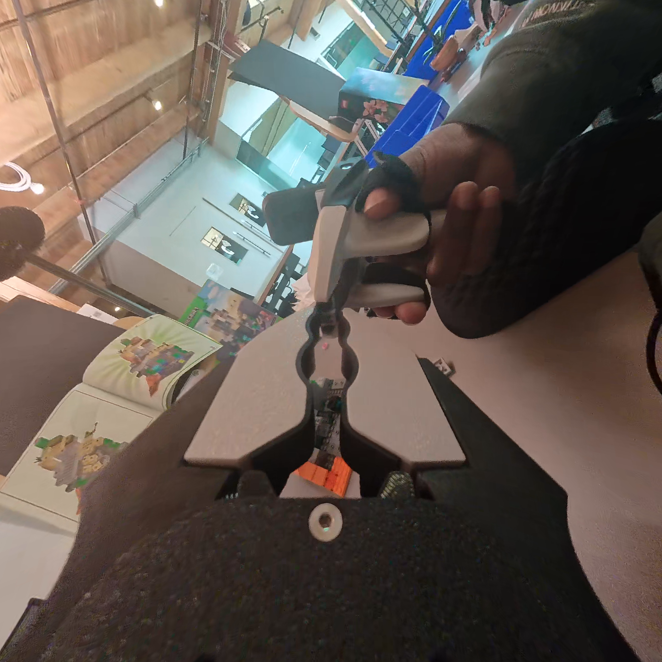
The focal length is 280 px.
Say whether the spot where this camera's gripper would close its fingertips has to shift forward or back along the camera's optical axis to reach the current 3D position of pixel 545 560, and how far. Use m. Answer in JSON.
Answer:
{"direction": "back", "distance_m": 0.095}

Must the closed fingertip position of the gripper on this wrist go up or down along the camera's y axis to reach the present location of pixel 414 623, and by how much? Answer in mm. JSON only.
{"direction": "down", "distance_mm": 50}

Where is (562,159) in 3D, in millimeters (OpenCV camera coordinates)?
(176, -130, 211)

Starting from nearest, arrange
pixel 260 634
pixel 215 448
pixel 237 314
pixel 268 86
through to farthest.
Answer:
pixel 260 634
pixel 215 448
pixel 237 314
pixel 268 86

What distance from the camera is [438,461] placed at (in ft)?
0.208

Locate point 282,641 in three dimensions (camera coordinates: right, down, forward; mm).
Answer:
(-6, 42, 37)

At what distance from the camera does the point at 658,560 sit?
104mm

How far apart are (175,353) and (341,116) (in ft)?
3.023

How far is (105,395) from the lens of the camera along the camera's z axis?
0.504 m

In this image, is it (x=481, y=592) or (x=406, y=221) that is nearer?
(x=481, y=592)

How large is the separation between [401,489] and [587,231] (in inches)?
8.32

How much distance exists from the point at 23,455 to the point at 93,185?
4.961 m

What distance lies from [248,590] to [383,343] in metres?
0.076

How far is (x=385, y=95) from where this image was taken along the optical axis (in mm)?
891

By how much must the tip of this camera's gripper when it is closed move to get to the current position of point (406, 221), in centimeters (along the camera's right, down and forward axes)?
(4.1, -4.8, 0.3)

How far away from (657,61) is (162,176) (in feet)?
20.549

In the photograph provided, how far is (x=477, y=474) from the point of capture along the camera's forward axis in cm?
6.1

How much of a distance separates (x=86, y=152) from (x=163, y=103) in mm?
1665

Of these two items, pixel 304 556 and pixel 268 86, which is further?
pixel 268 86

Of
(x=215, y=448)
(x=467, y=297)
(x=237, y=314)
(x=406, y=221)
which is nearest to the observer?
(x=215, y=448)

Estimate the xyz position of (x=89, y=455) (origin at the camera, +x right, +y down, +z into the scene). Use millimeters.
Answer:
(-399, 206, 458)

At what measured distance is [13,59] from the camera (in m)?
2.409

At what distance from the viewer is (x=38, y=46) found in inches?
99.05

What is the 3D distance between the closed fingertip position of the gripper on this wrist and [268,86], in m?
1.099

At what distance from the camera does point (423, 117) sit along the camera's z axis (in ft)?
2.070

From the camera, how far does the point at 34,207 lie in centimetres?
336.4

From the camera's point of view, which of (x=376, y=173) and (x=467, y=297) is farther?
(x=467, y=297)
